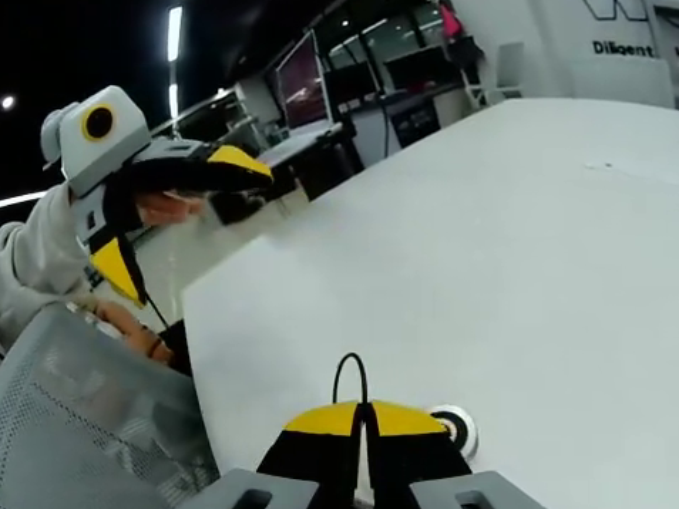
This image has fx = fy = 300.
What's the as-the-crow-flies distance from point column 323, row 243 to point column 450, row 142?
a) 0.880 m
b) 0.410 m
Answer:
b
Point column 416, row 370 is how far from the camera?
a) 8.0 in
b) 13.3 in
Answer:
a
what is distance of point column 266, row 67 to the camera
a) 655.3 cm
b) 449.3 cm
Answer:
b
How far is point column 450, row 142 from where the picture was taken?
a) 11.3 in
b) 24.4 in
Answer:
b
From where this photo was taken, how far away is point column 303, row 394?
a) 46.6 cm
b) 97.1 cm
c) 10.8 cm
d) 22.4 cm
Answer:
d
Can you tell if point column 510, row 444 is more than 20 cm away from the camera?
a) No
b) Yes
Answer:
a
